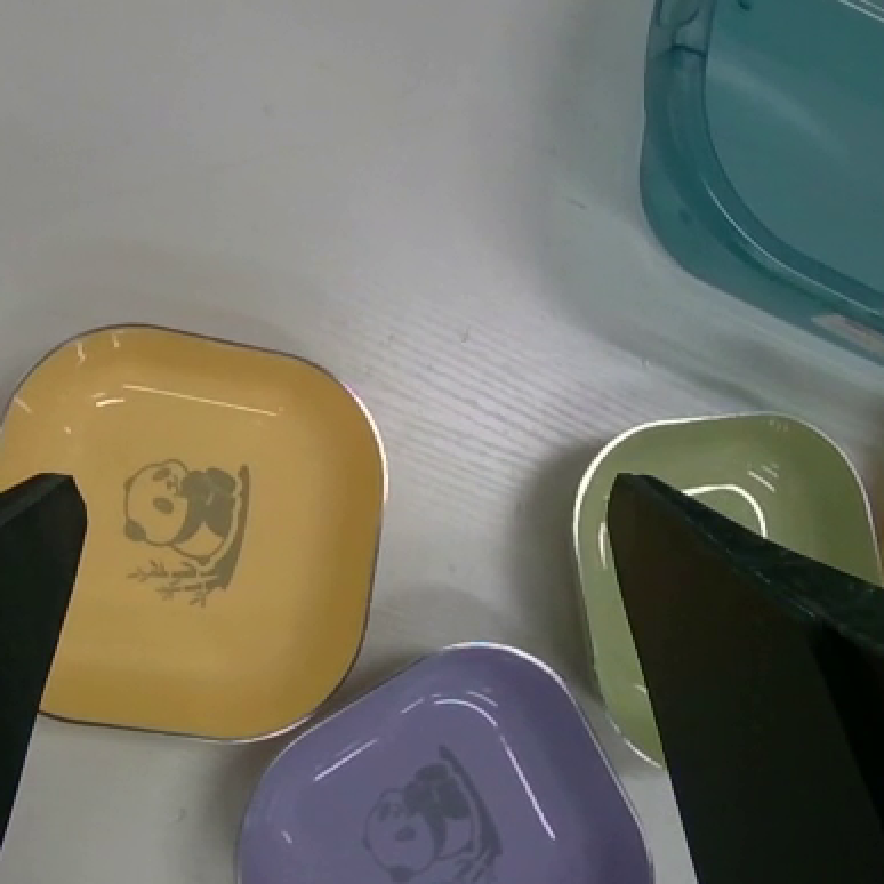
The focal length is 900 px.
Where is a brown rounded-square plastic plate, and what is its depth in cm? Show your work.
Pixel: (224, 462)
Edge pixels: (151, 729), (209, 338)
Span in the image = √((209 − 151)² + (729 − 338)²) = 395 px
True span ≈ 14.7 cm
Distance = focal length × true span / span in the image = 900 × 14.7 / 395 = 33.5 cm
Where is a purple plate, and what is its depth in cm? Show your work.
Pixel: (457, 805)
Edge pixels: (259, 788), (620, 788)
Span in the image = 620 − 259 = 361 px
True span ≈ 14.0 cm
Distance = focal length × true span / span in the image = 900 × 14.0 / 361 = 34.9 cm
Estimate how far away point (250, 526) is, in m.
0.36
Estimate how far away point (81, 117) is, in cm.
37.8
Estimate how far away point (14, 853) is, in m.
0.32
